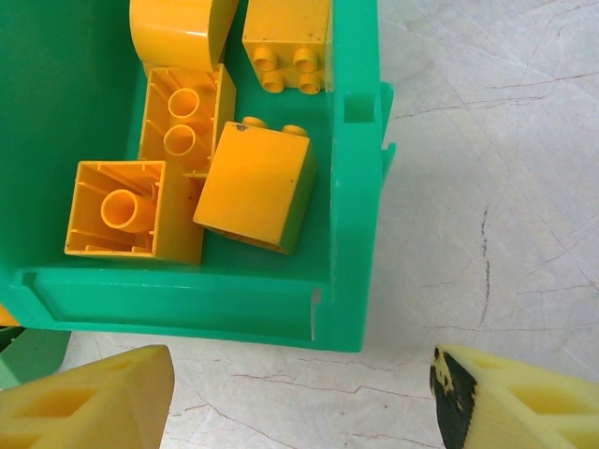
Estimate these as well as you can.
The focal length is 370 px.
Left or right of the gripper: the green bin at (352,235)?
Right for the green bin at (352,235).
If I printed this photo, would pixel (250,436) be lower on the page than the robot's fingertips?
Yes.
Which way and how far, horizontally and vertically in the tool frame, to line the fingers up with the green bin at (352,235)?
Move 0.5 in to the right and 1.2 in up.
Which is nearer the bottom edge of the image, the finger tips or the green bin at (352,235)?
The finger tips are nearer the bottom of the image than the green bin at (352,235).
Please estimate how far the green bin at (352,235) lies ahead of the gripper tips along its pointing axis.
Estimated 0.5 in.
